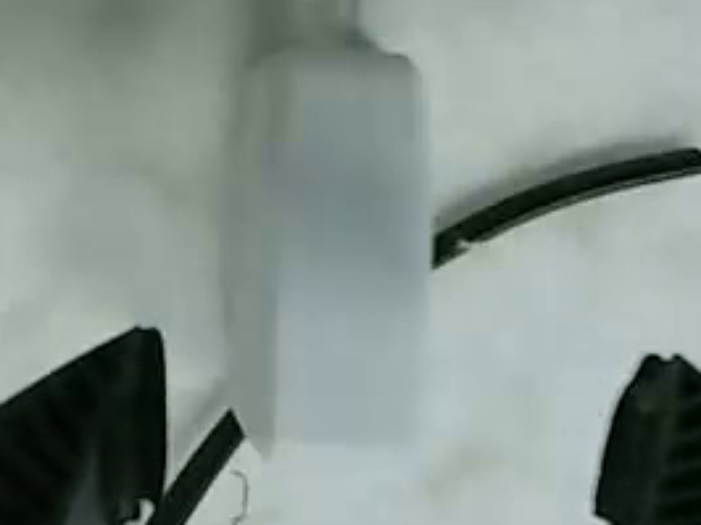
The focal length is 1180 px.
What depth would a depth sensor at the camera report for the spot at pixel [317, 101]?
1: 22 cm
2: 15 cm
3: 10 cm
4: 33 cm
2
Answer this for the image: the spot at pixel [217, 9] closer to the camera than the spot at pixel [588, 217]?
1: Yes
2: No
1
Which would the camera see as farther away: the spot at pixel [330, 46] or the spot at pixel [56, 510]?
1: the spot at pixel [330, 46]
2: the spot at pixel [56, 510]
1
does the spot at pixel [512, 222] sit further than 10 cm away from the lens
1: No
2: Yes
2
Give the depth of the spot at pixel [83, 85] relative to the camera.
1: 34 cm
2: 16 cm
2
Distance, the spot at pixel [83, 85] to the spot at pixel [317, 101]?
1: 3 cm
2: 6 cm
3: 2 cm
1
